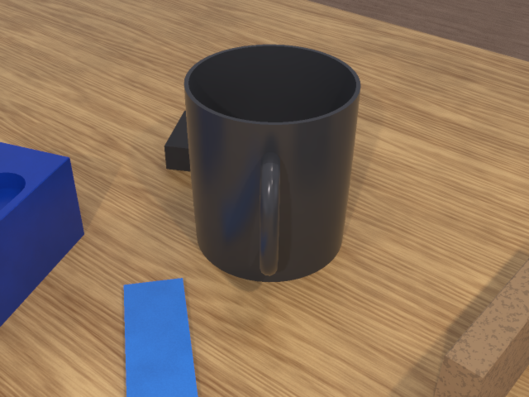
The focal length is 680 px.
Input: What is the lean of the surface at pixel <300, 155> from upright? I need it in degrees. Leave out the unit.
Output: 0
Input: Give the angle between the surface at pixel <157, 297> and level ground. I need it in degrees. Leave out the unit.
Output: 0
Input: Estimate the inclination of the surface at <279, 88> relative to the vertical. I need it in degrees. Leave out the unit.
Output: 0
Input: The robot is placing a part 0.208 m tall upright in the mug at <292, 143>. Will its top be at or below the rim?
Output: Nope.
